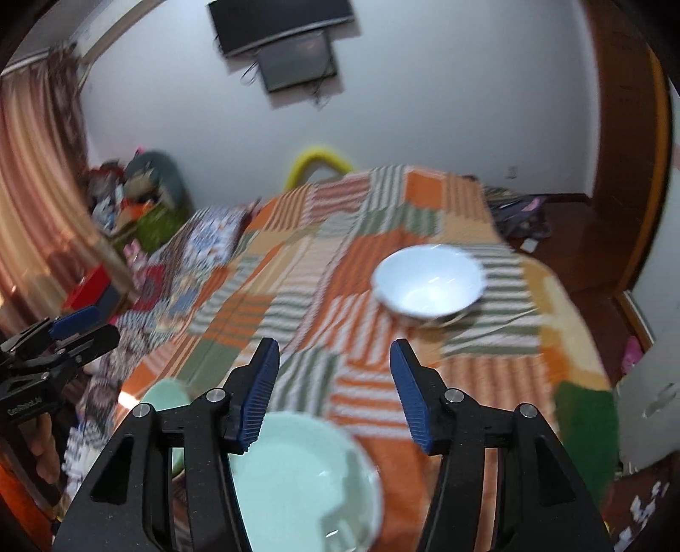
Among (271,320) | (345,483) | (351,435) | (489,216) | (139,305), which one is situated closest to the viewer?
(345,483)

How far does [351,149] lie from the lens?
54.42 inches

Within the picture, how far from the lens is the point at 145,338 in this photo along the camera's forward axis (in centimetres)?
63.8

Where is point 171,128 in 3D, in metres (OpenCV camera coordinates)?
(-1.046, -0.994, 1.247)

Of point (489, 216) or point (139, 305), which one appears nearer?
point (489, 216)

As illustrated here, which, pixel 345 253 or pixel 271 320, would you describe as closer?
pixel 271 320

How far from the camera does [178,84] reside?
1.054m

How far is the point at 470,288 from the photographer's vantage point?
30.2 cm

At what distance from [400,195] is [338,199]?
0.181 metres

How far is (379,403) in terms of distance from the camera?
10.00 inches

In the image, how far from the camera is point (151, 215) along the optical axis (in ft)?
4.256

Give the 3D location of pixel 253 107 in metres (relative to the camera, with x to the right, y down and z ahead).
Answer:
(-0.455, -1.000, 1.210)

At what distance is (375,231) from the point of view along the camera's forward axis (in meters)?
0.541

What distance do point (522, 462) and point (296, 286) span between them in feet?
1.455

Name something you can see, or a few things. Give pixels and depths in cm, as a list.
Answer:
- green plate (305, 480): 20.2 cm
- white bowl (429, 285): 37.0 cm

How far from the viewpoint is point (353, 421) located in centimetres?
24.2

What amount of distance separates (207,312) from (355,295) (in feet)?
1.015

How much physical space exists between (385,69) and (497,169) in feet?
3.113
